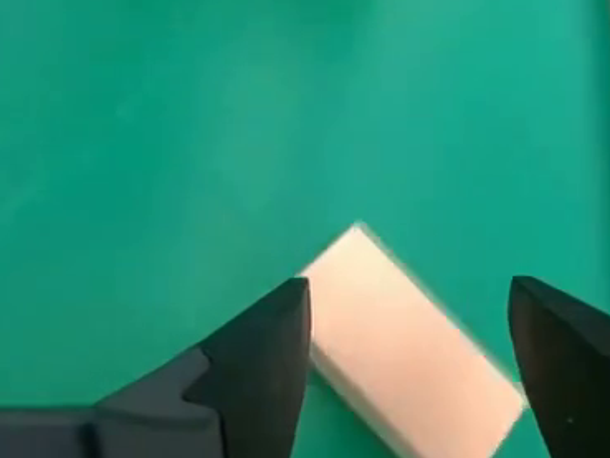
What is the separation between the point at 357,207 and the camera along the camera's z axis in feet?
0.512

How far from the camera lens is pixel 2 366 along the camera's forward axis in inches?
4.92

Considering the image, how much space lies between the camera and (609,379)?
0.220ft

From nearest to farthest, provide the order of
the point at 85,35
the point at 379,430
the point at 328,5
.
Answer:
the point at 379,430, the point at 85,35, the point at 328,5

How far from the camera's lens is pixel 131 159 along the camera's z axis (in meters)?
0.148

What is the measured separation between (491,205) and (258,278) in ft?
0.254

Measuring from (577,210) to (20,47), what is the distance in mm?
176

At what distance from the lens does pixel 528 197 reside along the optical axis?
0.557 feet

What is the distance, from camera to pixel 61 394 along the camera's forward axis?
0.410 feet

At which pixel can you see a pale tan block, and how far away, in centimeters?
(407, 372), 13.2 centimeters

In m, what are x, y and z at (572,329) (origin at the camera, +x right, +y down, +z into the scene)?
(0.040, 0.015, 0.076)

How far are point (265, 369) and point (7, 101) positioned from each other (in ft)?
0.378

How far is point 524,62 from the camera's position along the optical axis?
191mm

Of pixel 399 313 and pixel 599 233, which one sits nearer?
pixel 399 313

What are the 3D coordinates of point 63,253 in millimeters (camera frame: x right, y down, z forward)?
(-58, 6, 136)

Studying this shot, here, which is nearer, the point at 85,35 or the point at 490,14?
the point at 85,35

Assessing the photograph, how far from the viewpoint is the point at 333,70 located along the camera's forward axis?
17.2 cm

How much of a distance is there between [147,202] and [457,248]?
0.289 feet
